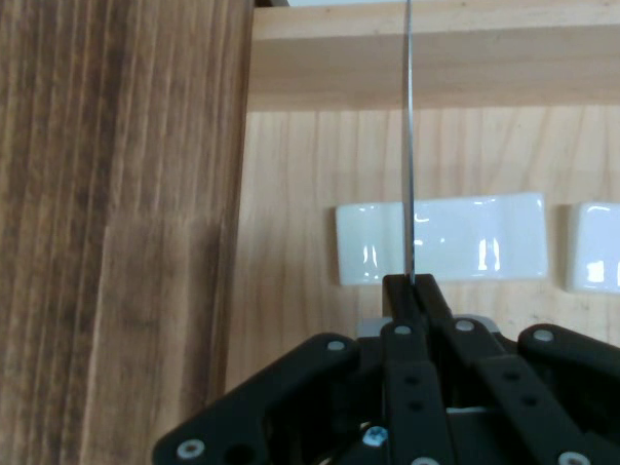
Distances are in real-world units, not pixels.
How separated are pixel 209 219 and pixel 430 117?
15.1cm

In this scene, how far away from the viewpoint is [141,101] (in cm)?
25.3

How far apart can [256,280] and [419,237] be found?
3.65 inches

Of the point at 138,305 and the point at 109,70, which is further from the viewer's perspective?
the point at 109,70

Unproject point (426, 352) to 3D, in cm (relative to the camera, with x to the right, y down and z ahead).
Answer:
(2.6, 2.6, 13.6)

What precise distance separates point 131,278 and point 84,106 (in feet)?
0.25

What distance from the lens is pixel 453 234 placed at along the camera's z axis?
301 mm

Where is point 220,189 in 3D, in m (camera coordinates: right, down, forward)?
(-0.035, -0.017, 0.239)

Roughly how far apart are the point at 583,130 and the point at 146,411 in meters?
0.25

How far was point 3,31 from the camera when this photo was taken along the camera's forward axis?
0.27 metres

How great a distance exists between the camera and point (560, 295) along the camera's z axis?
30.8cm

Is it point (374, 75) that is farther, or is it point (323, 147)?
point (323, 147)

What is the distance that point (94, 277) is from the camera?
0.799 feet

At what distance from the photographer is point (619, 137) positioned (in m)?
0.32

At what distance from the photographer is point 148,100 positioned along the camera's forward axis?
9.93 inches

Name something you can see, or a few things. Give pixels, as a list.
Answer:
- utensil (408, 133)

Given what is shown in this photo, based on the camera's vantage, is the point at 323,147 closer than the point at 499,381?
No

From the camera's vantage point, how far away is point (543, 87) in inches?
11.96
